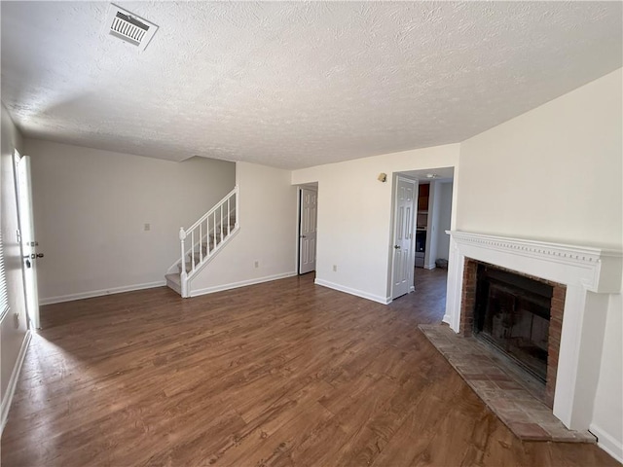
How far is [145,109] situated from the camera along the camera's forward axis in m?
2.40

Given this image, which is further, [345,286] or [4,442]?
[345,286]

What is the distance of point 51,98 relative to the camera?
7.21 feet

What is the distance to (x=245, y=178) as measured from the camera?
4.90 m

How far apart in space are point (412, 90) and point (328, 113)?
0.76 meters

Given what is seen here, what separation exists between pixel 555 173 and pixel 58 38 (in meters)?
3.43

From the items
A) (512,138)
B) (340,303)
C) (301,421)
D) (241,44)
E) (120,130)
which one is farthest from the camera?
(340,303)

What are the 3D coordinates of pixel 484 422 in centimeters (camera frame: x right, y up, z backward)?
(123, -135, -183)

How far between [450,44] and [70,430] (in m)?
3.30

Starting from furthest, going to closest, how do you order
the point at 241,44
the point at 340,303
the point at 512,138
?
the point at 340,303 > the point at 512,138 > the point at 241,44

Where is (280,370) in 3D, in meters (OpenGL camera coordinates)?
(-0.28, -1.27, -2.38)

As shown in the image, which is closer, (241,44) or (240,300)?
(241,44)

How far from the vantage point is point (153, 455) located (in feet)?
4.99

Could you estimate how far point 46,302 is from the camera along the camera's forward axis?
384cm

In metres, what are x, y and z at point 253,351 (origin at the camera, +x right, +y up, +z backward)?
(-0.61, -1.24, -2.69)

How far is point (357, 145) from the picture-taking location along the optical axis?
3537mm

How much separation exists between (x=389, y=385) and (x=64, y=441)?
2.29 meters

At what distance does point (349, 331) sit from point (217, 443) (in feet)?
6.27

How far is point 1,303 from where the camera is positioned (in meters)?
1.91

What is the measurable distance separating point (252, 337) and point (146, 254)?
3071 millimetres

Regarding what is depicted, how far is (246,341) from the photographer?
291cm

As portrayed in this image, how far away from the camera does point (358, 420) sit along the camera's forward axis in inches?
71.5

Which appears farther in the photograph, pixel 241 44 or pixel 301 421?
pixel 301 421
